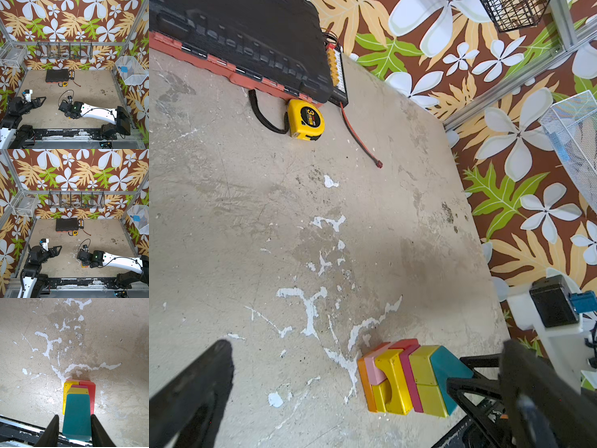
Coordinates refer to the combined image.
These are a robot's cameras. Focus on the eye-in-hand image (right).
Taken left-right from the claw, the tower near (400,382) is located 4.1cm right.
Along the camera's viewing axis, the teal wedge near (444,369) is 29.7cm out.
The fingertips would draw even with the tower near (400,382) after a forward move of 13.2cm.
